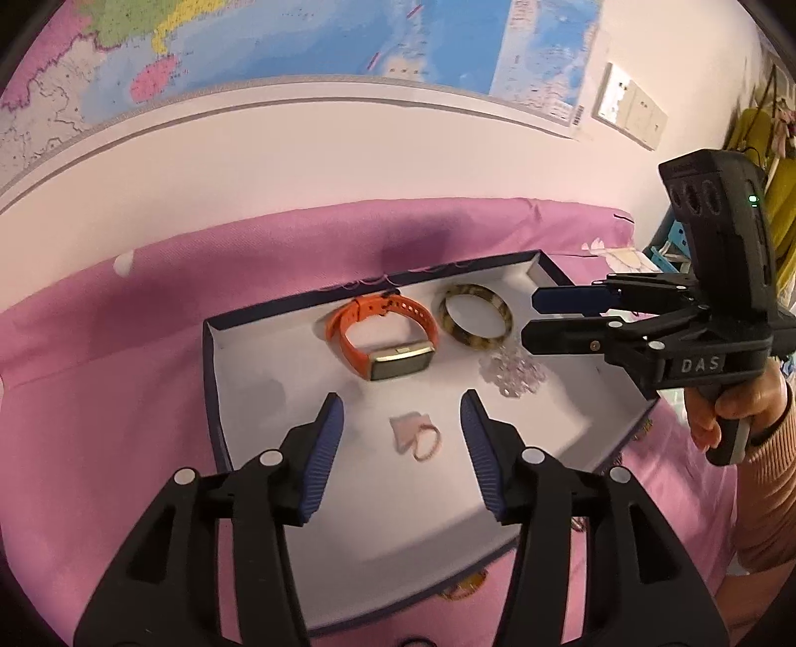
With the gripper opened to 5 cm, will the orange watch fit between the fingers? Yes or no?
No.
